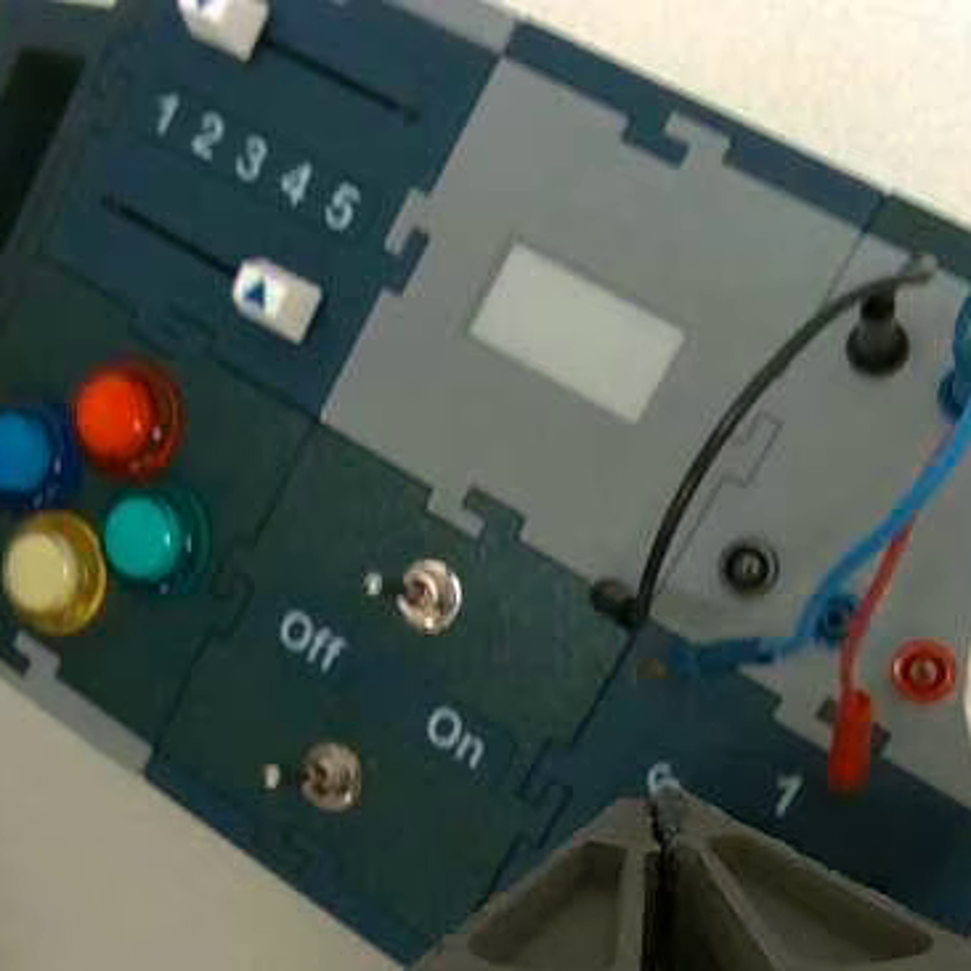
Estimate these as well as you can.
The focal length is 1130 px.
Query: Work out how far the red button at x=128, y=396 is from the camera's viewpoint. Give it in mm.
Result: approx. 292mm
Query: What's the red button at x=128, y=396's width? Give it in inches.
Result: approx. 1.1in
